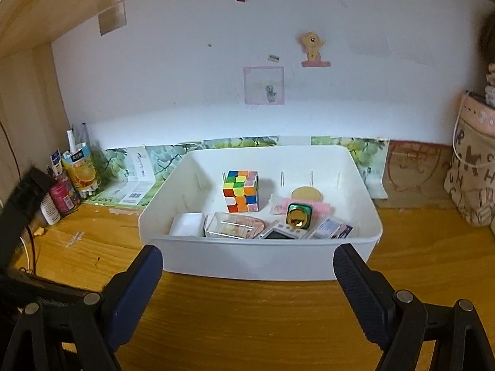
Q1. Jaw opening for the bottle at [299, 216]? Reply in plain English.
A1. 38 millimetres

Q2. From where the camera stands, is the bottle at [299, 216] or the cube at [241, 191] closer? Reply in plain English.
A2. The bottle is nearer the lens.

